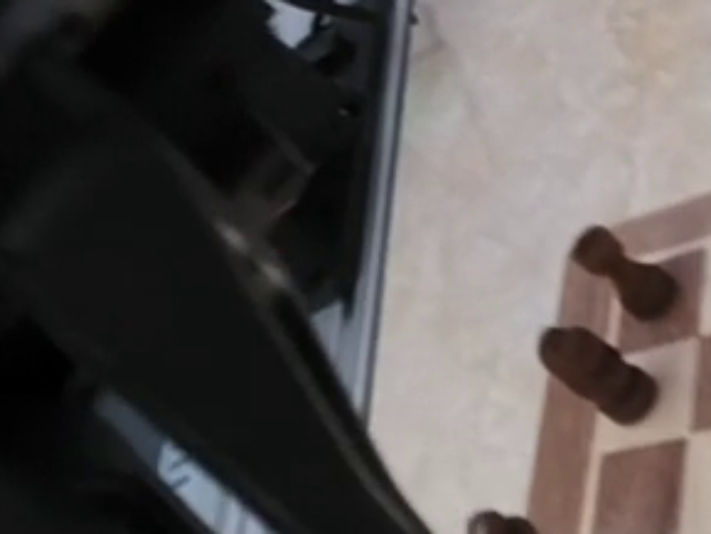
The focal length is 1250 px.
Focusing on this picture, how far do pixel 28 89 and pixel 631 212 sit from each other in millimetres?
319

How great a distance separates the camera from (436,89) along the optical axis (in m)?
0.571

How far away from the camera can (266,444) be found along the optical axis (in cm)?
13.0

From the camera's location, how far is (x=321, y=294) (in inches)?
21.18

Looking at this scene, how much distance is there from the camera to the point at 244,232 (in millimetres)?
177

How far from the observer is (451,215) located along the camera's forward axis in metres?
0.507

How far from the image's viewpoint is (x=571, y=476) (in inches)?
13.74

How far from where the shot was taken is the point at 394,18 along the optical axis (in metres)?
0.634

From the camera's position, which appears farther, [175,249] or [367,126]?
[367,126]

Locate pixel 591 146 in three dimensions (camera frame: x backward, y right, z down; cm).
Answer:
(-46.3, 8.8, -4.5)

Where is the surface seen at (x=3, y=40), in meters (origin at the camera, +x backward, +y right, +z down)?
(-0.140, -0.040, -0.026)

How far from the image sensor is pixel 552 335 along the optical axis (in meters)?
0.329

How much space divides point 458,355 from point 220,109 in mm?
292

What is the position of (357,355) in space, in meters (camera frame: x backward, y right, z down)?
(-0.504, 0.001, 0.036)

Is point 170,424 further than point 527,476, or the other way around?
point 527,476

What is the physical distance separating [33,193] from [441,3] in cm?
50.5

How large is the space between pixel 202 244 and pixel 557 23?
42.1cm

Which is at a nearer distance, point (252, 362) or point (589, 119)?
point (252, 362)

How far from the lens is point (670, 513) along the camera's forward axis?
31.5 cm

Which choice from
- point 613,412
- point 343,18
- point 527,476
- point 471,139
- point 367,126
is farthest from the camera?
point 343,18

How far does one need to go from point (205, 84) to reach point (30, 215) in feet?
0.157

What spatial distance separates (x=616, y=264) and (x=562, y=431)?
0.052 meters

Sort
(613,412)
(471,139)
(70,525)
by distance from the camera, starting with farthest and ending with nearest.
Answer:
(471,139), (613,412), (70,525)
